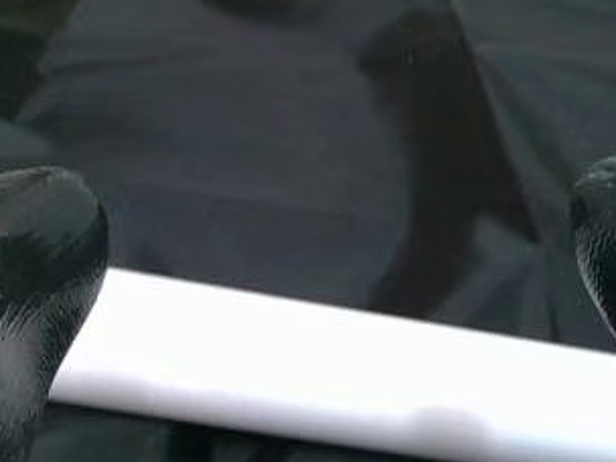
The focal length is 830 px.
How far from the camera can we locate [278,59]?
0.389 metres

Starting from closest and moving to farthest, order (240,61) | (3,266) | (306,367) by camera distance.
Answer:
(3,266) → (306,367) → (240,61)

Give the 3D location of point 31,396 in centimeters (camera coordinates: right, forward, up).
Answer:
(-2.7, 8.1, -1.6)

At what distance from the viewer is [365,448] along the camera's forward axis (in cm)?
20.0

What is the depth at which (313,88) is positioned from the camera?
36.9 cm

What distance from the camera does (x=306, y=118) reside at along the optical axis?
13.65 inches

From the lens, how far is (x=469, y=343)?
7.65 inches

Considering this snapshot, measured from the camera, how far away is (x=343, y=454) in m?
0.200

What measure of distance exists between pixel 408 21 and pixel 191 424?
0.950 feet

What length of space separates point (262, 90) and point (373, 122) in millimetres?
53

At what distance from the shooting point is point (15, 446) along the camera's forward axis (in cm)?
7.8

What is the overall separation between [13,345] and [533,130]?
31.0 centimetres

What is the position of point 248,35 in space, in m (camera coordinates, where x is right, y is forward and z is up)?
(-0.030, 0.407, 0.098)

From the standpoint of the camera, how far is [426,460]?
0.199 m

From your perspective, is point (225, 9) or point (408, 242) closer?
point (408, 242)

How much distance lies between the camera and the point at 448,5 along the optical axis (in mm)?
452

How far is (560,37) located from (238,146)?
20.2 centimetres

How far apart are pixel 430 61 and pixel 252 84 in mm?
91

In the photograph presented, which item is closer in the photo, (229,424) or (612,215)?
(612,215)

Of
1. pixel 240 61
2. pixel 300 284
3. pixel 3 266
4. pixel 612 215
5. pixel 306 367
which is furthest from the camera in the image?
pixel 240 61

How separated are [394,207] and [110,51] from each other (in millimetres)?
169

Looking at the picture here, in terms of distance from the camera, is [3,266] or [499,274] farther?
[499,274]

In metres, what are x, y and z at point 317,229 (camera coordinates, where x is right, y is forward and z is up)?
(0.003, 0.286, 0.001)
